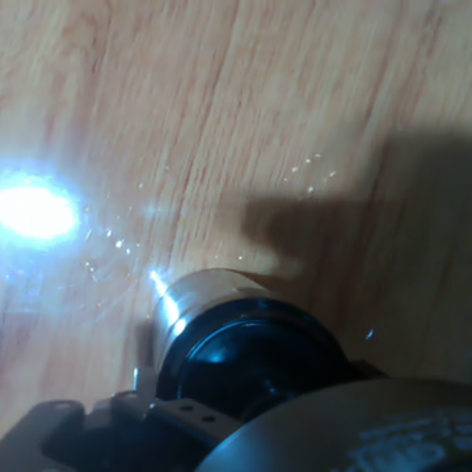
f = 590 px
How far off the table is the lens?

about 30.3cm

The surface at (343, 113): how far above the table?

about 0.0cm

